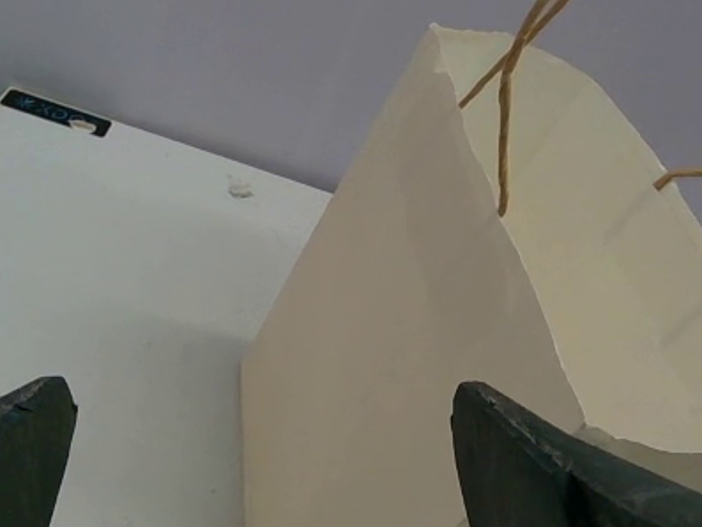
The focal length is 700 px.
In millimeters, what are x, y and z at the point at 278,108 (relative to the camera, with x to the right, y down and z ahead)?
(-77, -162, 741)

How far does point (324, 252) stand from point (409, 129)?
0.347 ft

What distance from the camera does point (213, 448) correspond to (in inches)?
19.75

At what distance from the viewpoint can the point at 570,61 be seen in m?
0.697

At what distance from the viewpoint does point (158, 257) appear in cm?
62.3

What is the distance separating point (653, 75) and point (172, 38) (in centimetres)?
46.7

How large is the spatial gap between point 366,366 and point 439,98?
5.24 inches

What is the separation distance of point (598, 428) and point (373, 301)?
16.0 cm

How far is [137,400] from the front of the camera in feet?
1.660

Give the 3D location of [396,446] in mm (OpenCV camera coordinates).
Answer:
(20, 78, 296)

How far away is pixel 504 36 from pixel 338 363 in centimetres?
20.5

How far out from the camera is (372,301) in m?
0.351

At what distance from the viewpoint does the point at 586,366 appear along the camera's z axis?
374 millimetres

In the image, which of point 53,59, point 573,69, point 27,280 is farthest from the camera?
point 53,59

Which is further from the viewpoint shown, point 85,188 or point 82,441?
point 85,188

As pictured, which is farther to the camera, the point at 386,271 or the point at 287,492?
the point at 287,492

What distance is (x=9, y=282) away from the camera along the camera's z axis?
541 millimetres

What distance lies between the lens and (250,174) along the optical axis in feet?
2.512

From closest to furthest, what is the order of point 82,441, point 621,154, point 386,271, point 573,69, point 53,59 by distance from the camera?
point 386,271, point 621,154, point 573,69, point 82,441, point 53,59

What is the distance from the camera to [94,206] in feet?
2.101

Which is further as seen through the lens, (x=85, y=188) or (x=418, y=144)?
(x=85, y=188)

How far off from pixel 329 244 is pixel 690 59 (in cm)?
46.1

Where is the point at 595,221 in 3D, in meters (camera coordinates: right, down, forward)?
(0.132, -0.022, 0.395)
